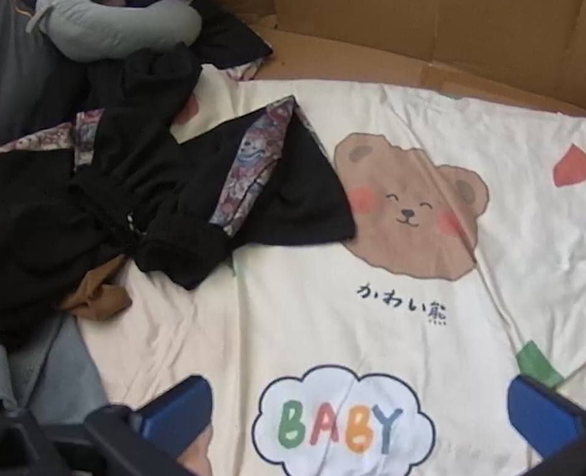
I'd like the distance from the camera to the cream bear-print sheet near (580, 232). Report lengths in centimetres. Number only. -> 51
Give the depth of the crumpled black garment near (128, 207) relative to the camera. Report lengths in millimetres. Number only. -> 556
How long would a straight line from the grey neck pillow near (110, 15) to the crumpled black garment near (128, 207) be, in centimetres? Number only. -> 31
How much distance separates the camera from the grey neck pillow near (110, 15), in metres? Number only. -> 0.60
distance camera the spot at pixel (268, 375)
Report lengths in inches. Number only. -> 19
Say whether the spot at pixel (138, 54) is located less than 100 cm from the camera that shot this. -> yes
